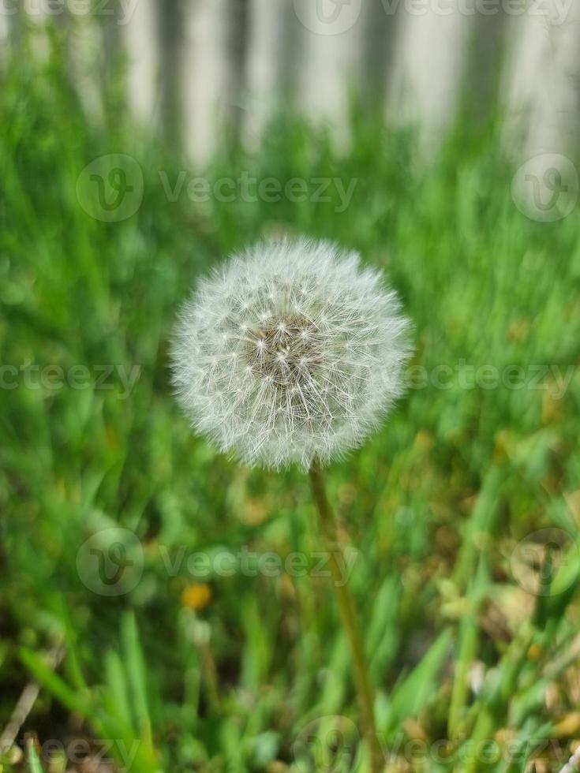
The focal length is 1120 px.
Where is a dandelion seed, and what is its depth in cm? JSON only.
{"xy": [290, 352], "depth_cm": 20.1}
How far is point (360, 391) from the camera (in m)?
0.205
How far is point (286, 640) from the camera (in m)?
0.279
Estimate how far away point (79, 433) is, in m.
0.292
